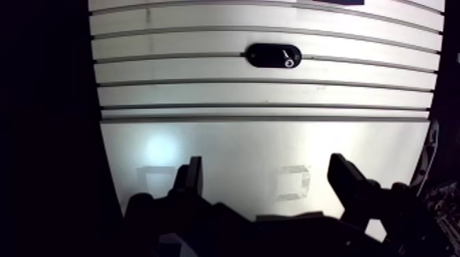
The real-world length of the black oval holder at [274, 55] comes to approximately 11.7 centimetres.
